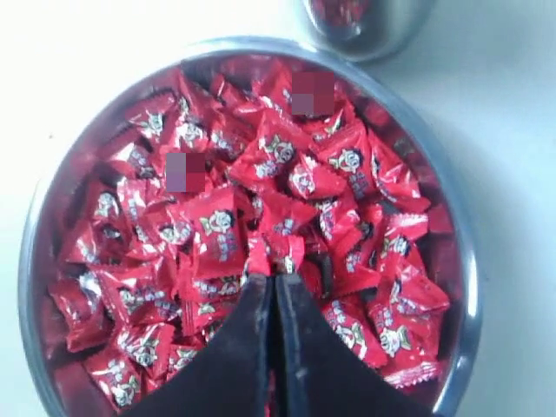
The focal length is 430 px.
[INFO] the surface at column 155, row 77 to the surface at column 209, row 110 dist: 36 mm
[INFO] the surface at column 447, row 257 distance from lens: 190 mm
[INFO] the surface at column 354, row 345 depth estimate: 199 mm
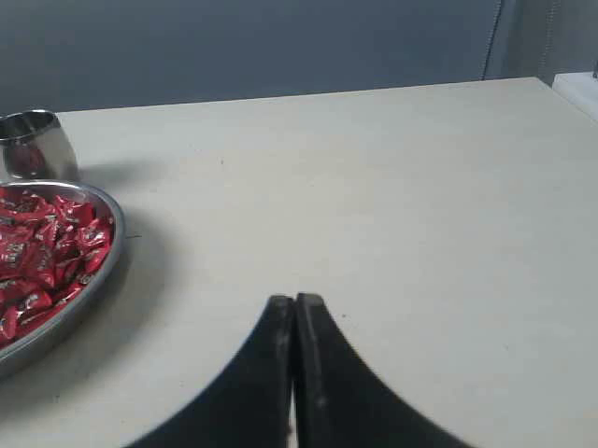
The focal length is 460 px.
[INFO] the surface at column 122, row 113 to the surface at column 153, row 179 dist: 196 mm
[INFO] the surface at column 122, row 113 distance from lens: 645 mm
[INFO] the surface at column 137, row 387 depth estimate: 301 mm
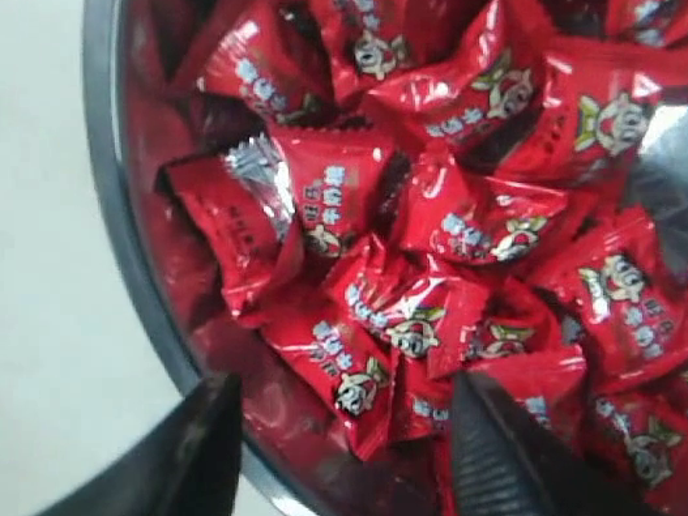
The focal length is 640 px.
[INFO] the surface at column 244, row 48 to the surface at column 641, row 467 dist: 126 mm
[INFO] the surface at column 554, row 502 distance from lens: 75 mm
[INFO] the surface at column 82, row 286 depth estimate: 201 mm
